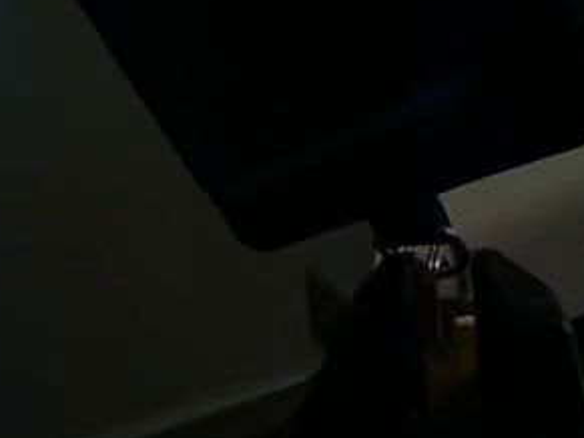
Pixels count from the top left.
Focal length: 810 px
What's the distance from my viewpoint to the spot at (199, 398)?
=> approx. 32.3 in
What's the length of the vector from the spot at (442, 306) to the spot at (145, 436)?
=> approx. 30.8 in
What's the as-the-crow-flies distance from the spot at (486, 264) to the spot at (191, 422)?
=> approx. 30.6 in
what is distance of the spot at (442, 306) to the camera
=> approx. 4.0 in
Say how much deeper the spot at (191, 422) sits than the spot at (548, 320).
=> approx. 29.6 in
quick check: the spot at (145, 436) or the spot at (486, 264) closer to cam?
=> the spot at (486, 264)
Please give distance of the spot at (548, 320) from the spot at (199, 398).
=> approx. 29.6 in
